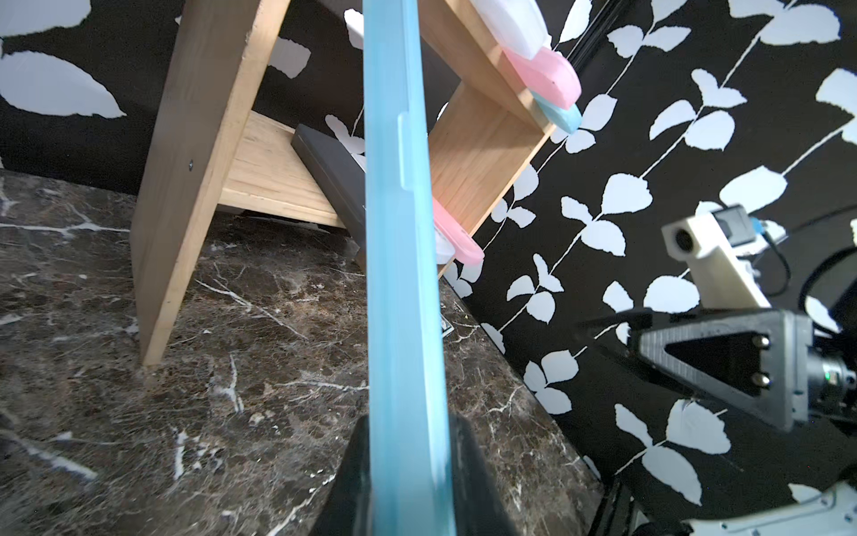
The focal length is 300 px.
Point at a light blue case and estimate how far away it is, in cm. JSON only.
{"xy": [409, 417], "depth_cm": 6.9}
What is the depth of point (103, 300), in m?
0.326
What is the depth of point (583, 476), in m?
0.612
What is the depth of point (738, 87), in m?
0.617
